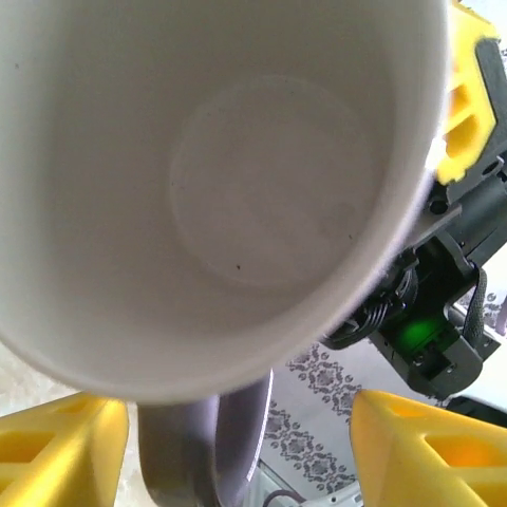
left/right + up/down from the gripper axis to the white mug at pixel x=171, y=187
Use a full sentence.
To center the white mug at pixel x=171, y=187 on the tool axis, the gripper moves 0.021 metres left and 0.034 metres up.
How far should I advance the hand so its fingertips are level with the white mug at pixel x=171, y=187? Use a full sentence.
Measured along the approach axis, the fingertips are short of the white mug at pixel x=171, y=187 by 0.058 metres.
